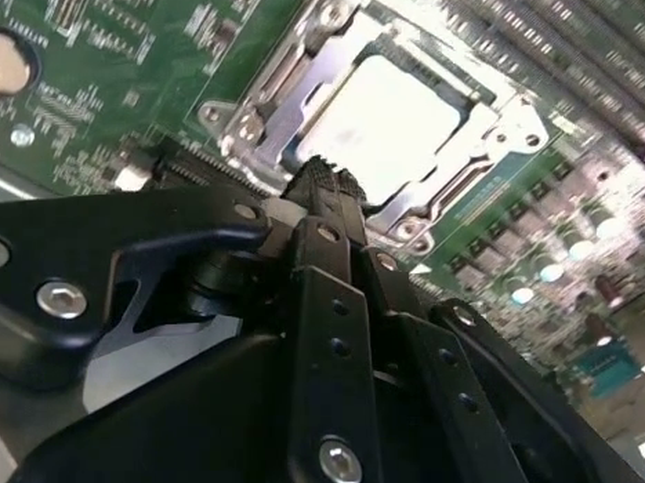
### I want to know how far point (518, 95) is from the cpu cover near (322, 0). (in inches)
3 in

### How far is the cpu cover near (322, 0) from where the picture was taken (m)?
0.16 m

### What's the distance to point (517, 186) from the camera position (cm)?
20 cm

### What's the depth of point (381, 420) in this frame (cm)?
8 cm

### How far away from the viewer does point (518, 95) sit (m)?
0.18 m

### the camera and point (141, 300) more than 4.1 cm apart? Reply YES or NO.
YES

